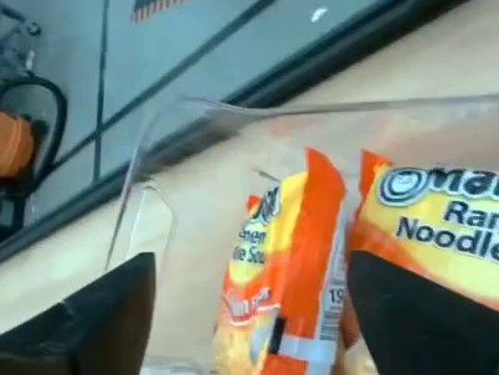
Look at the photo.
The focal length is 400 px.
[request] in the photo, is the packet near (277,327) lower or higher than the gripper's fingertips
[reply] Lower.
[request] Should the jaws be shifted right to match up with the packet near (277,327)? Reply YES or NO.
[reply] YES.
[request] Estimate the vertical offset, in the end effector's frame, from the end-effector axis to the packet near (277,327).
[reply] Down by 31 mm.
